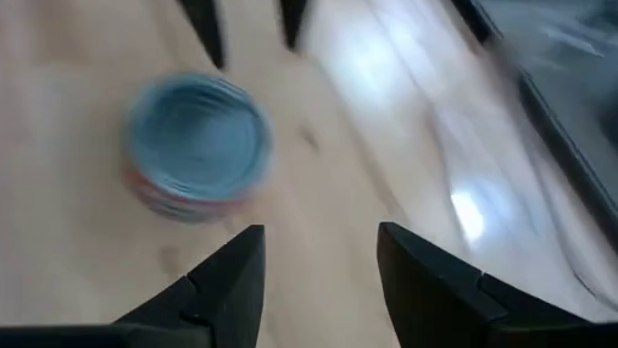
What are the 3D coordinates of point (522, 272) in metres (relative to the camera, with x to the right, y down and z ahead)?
(0.176, 0.082, 0.333)

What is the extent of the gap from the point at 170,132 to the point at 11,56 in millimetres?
109

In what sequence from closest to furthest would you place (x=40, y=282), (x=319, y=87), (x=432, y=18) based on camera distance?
1. (x=40, y=282)
2. (x=319, y=87)
3. (x=432, y=18)

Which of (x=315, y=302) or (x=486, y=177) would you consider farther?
(x=486, y=177)

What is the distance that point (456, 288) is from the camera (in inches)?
2.74

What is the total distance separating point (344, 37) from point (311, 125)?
0.110 meters

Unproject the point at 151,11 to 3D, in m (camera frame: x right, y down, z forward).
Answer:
(-0.114, -0.117, 0.282)

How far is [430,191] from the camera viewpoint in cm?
32.7

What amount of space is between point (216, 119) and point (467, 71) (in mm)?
305

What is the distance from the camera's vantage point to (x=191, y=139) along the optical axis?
218 mm

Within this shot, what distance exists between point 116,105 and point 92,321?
4.98 inches

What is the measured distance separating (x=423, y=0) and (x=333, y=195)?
29.0 centimetres

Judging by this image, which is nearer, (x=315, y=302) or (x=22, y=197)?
(x=22, y=197)

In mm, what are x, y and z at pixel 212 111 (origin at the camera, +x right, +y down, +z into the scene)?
(-57, -36, 231)

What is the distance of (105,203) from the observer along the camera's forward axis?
0.701 feet

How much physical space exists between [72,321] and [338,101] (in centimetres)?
23.5

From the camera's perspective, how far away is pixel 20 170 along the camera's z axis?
0.662 feet

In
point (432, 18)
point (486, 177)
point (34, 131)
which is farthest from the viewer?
point (432, 18)

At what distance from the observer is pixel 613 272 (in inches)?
15.28

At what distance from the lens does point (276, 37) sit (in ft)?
1.067

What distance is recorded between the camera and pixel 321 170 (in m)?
0.288

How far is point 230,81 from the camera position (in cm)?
28.6

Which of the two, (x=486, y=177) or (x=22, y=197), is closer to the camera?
(x=22, y=197)
